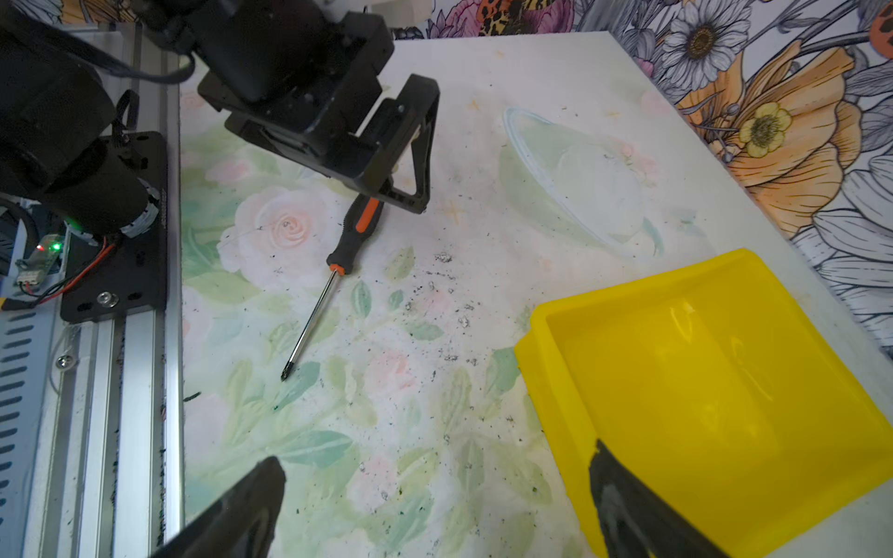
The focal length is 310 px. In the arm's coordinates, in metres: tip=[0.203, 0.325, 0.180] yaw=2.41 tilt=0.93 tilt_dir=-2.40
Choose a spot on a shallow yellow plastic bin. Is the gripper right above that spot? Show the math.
Shallow yellow plastic bin: pixel (683, 365)
Going straight down, the gripper lands at: (408, 461)
Offset right in the picture ≈ 0.273 m
Offset up in the picture ≈ 0.077 m
Picture right, in the arm's axes = (cos(yaw), sin(yaw)) = (cos(2.41), sin(2.41)) = (-0.744, 0.668)
Picture up, in the arm's axes = (-sin(yaw), cos(yaw)) = (-0.668, -0.744)
Move = offset right * picture right + offset up * picture up = 0.273 * (-0.744, 0.668) + 0.077 * (-0.668, -0.744) = (-0.255, 0.125) m
Goal = tip + move = (0.203, 0.325) + (-0.255, 0.125) = (-0.052, 0.450) m
Distance to move = sqrt((-0.255)^2 + 0.125^2) = 0.284 m
Lined up (within 0.02 m)? 0.284 >= 0.02, so no
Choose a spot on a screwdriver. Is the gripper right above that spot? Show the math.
Screwdriver: pixel (361, 219)
Going straight down, the gripper lands at: (408, 461)
Offset right in the picture ≈ -0.055 m
Offset up in the picture ≈ 0.197 m
Picture right, in the arm's axes = (cos(yaw), sin(yaw)) = (cos(2.41), sin(2.41)) = (-0.744, 0.668)
Picture up, in the arm's axes = (-sin(yaw), cos(yaw)) = (-0.668, -0.744)
Move = offset right * picture right + offset up * picture up = -0.055 * (-0.744, 0.668) + 0.197 * (-0.668, -0.744) = (-0.091, -0.183) m
Goal = tip + move = (0.203, 0.325) + (-0.091, -0.183) = (0.112, 0.142) m
Distance to move = sqrt((-0.091)^2 + (-0.183)^2) = 0.204 m
Lined up (within 0.02 m)? 0.204 >= 0.02, so no
